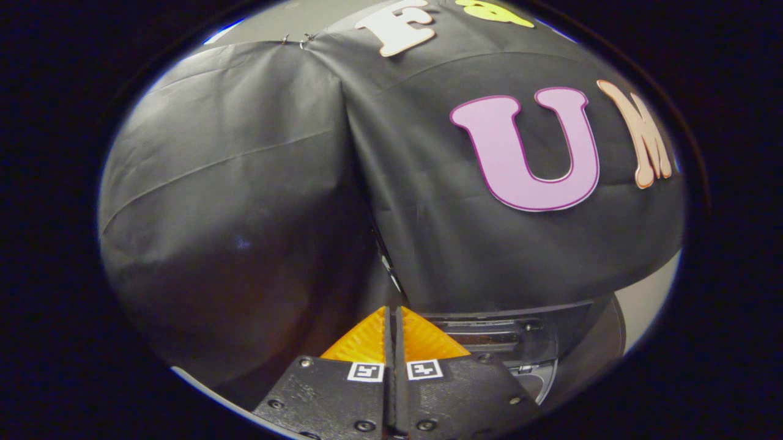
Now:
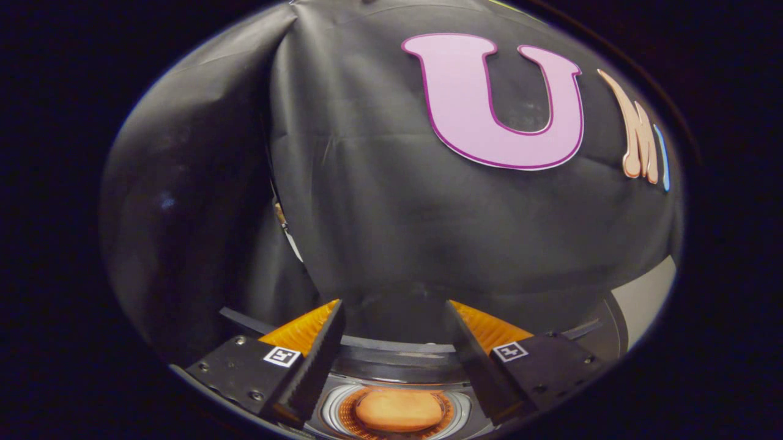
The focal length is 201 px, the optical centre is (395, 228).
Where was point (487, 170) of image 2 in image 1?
[532, 214]
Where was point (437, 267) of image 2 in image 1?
[510, 287]
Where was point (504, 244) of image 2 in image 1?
[552, 265]
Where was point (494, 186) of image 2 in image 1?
[539, 229]
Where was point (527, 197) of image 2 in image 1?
[561, 232]
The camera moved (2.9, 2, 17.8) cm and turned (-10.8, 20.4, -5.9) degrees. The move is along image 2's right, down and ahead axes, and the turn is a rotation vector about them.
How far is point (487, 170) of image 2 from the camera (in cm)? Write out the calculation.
Match in image 1: (532, 214)
Lens distortion: too large to triangulate
Depth by eye ≈ 24.6 cm
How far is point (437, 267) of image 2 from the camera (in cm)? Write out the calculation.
Match in image 1: (510, 287)
Lens distortion: too large to triangulate
Depth by eye ≈ 34.8 cm
